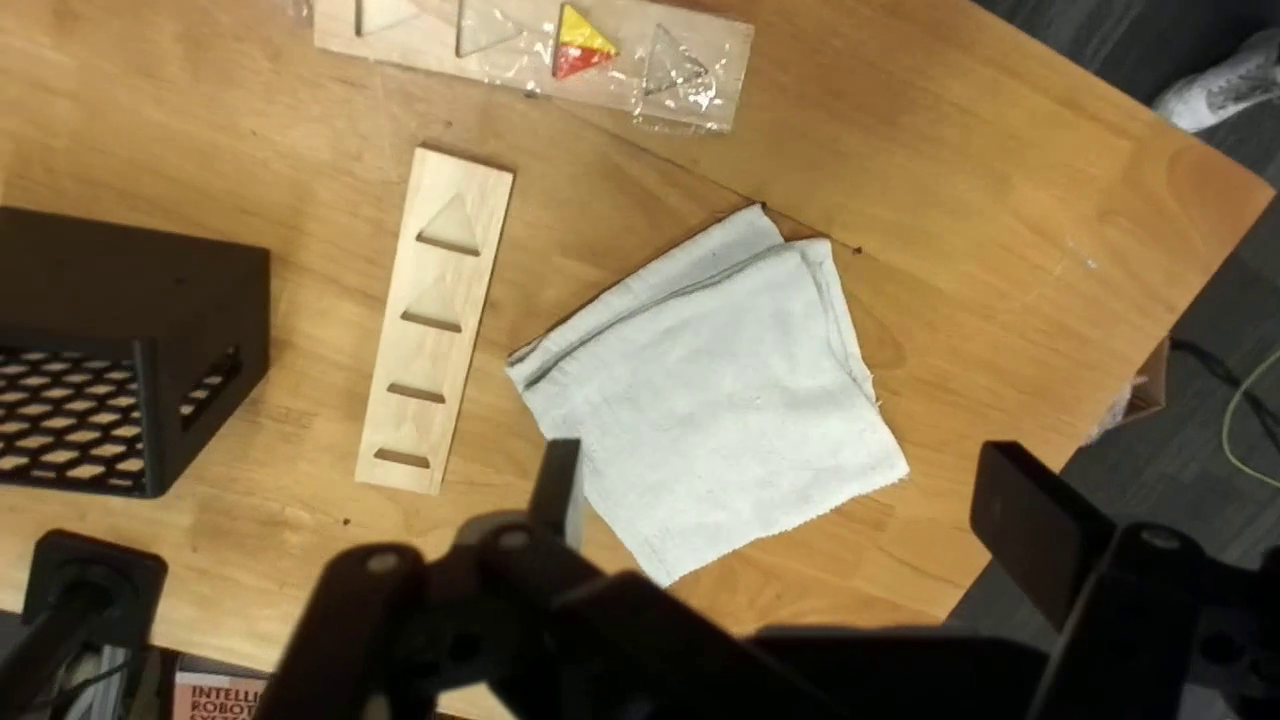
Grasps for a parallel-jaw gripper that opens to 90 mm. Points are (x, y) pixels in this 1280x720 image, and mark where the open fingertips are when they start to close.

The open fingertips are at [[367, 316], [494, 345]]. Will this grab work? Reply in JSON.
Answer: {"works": true}

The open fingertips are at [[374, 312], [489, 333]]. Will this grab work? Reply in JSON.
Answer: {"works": true}

